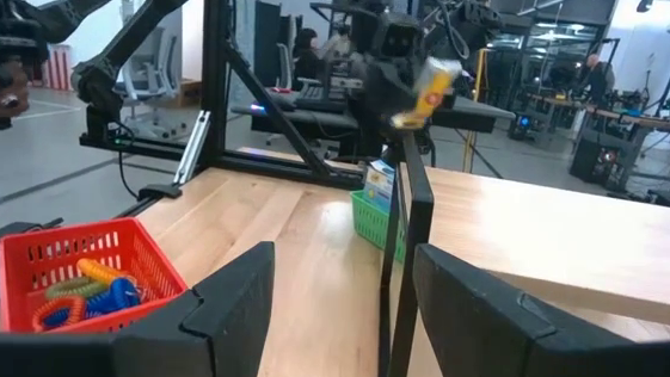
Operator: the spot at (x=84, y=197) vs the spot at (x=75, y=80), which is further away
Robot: The spot at (x=84, y=197)
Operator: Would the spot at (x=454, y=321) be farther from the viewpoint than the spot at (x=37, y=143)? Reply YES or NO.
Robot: NO
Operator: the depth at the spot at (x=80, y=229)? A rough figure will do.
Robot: ~0.35 metres
